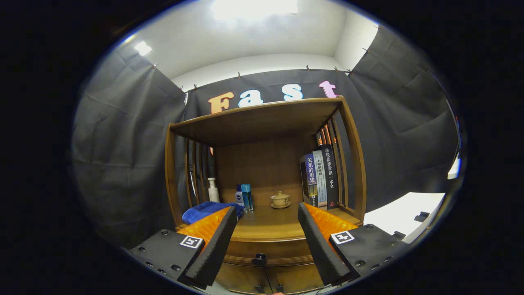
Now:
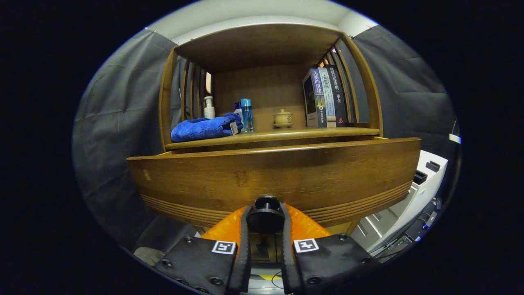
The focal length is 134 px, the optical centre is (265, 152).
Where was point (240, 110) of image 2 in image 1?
[240, 193]
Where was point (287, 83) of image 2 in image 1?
[285, 160]
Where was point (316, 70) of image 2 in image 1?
[310, 156]
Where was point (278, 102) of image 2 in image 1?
[277, 179]
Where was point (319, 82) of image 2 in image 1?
[313, 170]
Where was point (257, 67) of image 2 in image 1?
[256, 142]
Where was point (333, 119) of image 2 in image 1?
[324, 204]
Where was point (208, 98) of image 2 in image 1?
[211, 180]
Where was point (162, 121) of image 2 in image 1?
[173, 210]
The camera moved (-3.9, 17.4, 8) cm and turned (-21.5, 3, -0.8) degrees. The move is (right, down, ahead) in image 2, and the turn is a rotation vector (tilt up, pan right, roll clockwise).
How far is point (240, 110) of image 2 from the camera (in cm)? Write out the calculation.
Same point in image 1: (240, 193)
Lens distortion: too large to triangulate
Depth by eye ≈ 50.9 cm
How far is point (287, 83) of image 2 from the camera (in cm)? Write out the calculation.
Same point in image 1: (285, 160)
Lens distortion: too large to triangulate
Depth by eye ≈ 54.9 cm
